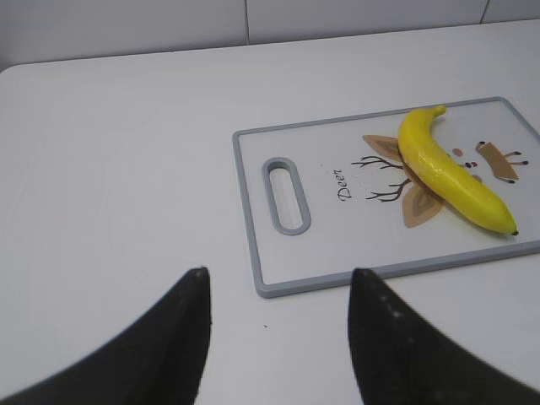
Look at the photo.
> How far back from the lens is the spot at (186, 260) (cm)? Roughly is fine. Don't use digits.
forty centimetres
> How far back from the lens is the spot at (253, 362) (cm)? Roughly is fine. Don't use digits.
thirty-four centimetres
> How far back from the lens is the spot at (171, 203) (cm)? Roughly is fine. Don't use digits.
forty-five centimetres
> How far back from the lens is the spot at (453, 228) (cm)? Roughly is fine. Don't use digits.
forty-two centimetres
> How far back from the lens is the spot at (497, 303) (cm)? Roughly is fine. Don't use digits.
thirty-seven centimetres
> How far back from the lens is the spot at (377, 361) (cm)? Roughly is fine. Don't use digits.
nine centimetres
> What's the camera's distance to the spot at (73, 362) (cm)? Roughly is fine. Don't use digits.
thirty-four centimetres
